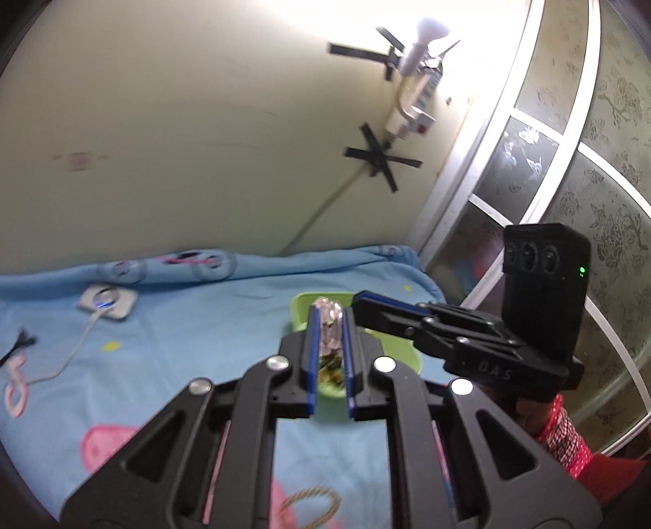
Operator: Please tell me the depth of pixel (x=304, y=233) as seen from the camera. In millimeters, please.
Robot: ~482 mm
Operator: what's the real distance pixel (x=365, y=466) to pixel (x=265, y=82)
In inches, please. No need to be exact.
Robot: ~20 in
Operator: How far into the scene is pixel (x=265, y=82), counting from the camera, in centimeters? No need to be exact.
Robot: ~26 cm
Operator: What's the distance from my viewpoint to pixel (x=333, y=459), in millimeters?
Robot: ~228 mm
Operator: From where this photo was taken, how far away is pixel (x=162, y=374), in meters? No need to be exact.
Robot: ~0.24 m
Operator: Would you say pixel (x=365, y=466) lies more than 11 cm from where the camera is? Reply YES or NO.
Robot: YES
